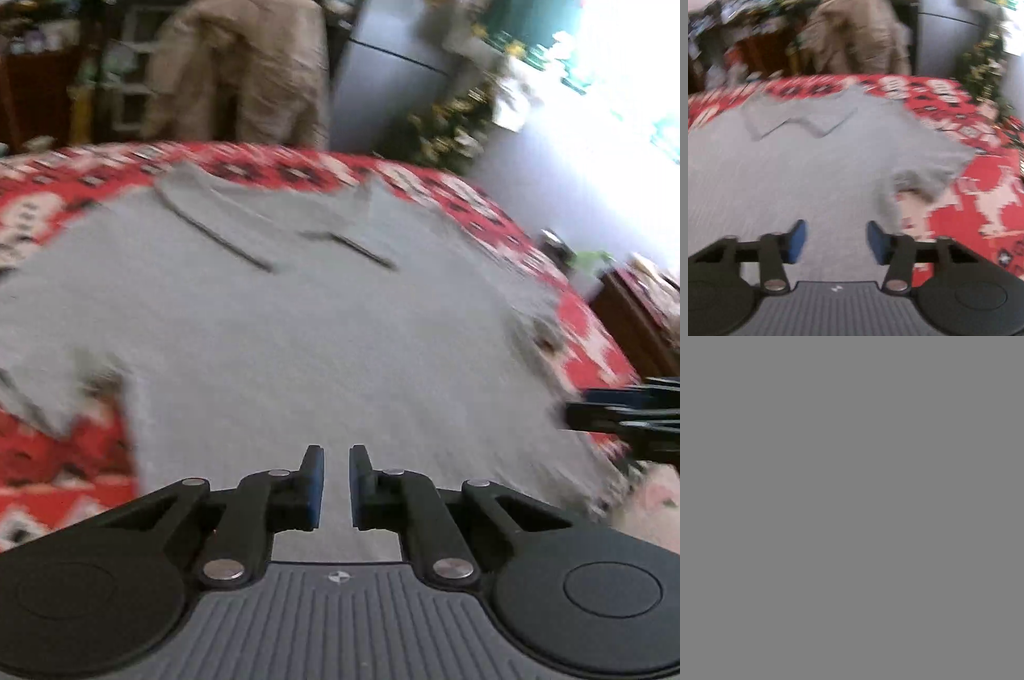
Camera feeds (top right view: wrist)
Distance of the blanket at pixel (984,191) from the lens? Answer: 10.0 inches.
Quick check: how far is the blanket at pixel (984,191) from the surface at (834,1)? Answer: 44.2 inches.
How far into the scene is the surface at (807,57), counting from the camera? Answer: 64.4 inches.
how far away is the surface at (944,46) from the camera in this shot Answer: 50.7 inches.
